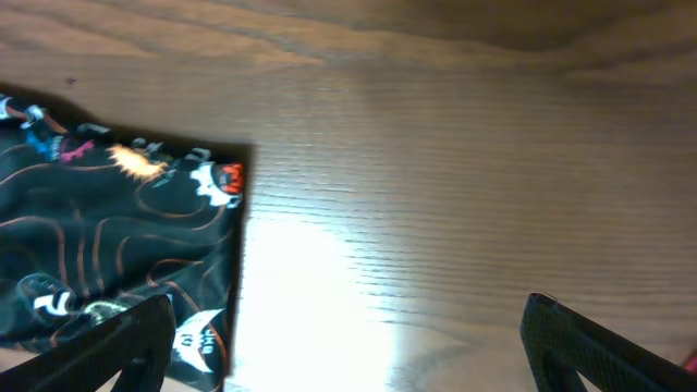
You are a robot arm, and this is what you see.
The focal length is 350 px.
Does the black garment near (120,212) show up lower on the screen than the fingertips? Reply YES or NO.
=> NO.
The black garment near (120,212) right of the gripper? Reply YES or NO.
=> NO
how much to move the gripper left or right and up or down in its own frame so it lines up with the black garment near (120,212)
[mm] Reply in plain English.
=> It's 140 millimetres to the left and 30 millimetres down.
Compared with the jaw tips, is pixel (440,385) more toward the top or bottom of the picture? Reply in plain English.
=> Pixel (440,385) is closer to the bottom edge than the jaw tips.
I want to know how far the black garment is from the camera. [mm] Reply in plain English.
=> About 217 millimetres from the camera.
